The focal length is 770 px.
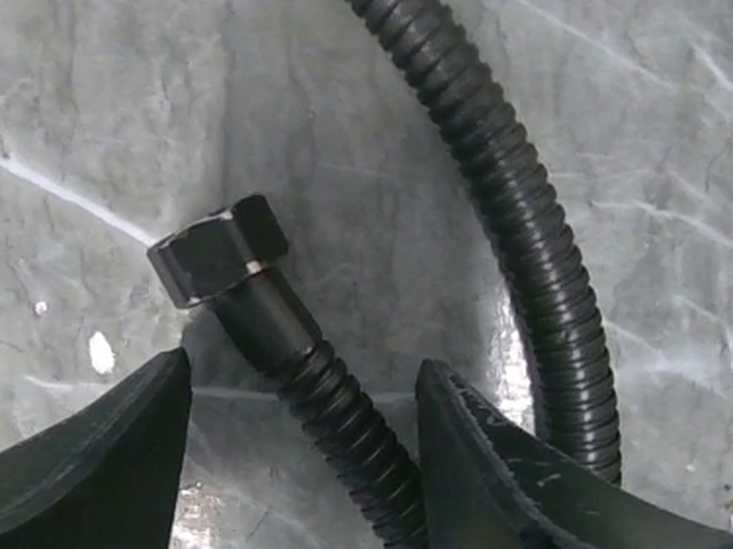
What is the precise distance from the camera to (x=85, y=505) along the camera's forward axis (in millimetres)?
86

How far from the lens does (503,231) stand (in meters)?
0.14

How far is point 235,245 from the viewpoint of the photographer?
0.14m

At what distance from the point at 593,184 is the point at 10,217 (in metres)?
0.12

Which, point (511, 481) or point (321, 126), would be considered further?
point (321, 126)

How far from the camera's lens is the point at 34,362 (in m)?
0.15

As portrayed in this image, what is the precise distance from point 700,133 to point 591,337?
4.4cm

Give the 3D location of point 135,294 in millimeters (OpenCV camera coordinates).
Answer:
(-47, 4, 153)

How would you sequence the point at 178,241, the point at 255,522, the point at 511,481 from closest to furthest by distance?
the point at 511,481 → the point at 178,241 → the point at 255,522

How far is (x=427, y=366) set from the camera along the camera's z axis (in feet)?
0.47

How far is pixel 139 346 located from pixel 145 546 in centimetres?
5.1

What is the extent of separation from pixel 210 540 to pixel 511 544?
104mm

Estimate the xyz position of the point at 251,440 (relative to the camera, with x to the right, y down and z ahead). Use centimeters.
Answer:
(-2.4, 3.4, 15.7)

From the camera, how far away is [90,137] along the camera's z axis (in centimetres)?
14.8

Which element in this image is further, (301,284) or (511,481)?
(301,284)

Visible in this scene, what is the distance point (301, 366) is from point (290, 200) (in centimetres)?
3.2

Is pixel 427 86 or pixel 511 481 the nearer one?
pixel 511 481

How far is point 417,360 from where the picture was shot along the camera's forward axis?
154 millimetres

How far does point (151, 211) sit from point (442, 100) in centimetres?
6.0

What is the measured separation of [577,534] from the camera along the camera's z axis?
7.2cm

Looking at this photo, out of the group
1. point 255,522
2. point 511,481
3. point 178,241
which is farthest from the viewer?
point 255,522

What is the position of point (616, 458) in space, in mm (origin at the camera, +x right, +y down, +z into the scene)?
(48, 36, 150)

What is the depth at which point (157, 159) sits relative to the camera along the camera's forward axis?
0.15 metres
